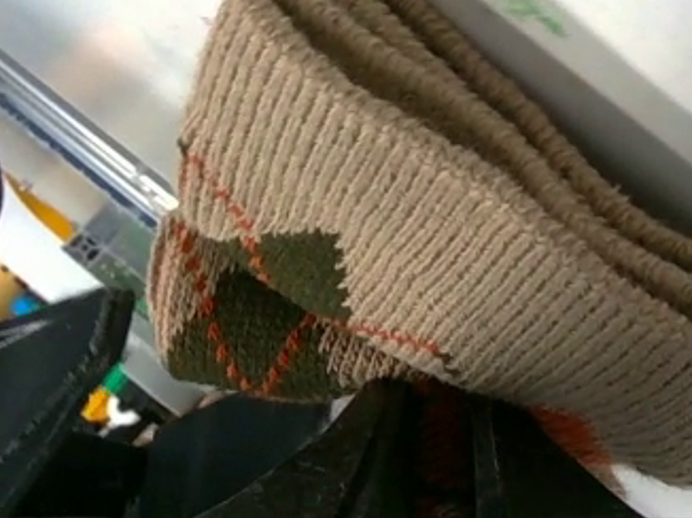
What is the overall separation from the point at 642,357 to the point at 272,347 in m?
0.060

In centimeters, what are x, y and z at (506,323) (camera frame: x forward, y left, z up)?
(9.0, -1.8, -0.7)

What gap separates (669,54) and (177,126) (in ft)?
0.558

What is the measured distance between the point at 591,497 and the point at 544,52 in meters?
0.045

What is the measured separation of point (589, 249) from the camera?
0.082 meters

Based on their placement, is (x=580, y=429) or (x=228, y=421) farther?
(x=228, y=421)

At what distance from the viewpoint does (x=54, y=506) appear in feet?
0.701

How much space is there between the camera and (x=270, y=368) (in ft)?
0.420

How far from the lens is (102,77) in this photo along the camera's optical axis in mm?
239

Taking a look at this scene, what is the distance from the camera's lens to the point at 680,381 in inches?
3.26

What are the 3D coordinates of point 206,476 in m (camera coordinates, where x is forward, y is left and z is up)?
(0.198, 0.031, -0.050)

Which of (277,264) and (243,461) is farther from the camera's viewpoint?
(243,461)

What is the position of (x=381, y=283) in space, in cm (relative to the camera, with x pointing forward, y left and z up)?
(9.7, -0.4, -0.3)

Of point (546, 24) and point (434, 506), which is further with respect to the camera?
point (434, 506)

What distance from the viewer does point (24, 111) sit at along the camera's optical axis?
39.2cm

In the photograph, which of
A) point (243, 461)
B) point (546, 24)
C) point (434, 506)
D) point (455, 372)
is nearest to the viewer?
point (546, 24)

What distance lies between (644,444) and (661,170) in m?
0.031

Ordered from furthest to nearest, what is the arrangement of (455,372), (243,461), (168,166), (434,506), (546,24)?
(168,166) → (243,461) → (434,506) → (455,372) → (546,24)

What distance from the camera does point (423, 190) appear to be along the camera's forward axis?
3.38 inches

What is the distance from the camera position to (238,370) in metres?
0.129

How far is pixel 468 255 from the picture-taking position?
0.088 metres
